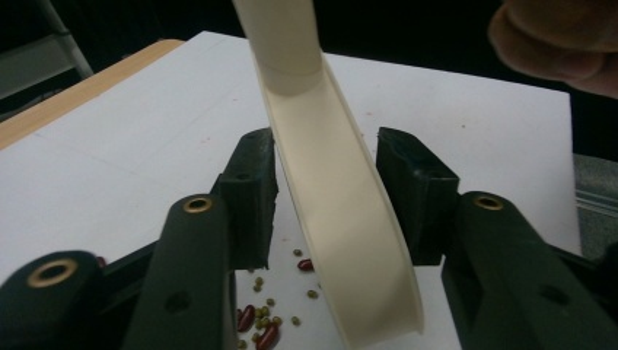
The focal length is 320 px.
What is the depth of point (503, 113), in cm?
32.7
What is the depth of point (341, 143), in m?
0.099
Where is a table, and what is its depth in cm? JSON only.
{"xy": [131, 161], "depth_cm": 29.6}
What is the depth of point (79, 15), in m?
1.379
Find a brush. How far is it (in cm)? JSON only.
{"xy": [343, 226], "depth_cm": 8.7}
